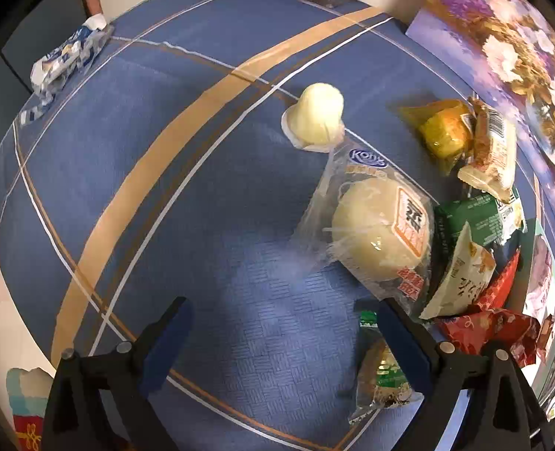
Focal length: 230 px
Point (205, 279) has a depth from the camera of 5 inches.
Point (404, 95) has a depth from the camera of 7 inches.
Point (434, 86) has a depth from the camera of 8 inches.
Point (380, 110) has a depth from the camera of 7 inches.
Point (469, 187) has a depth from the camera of 6 inches.
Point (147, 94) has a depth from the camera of 6 inches.
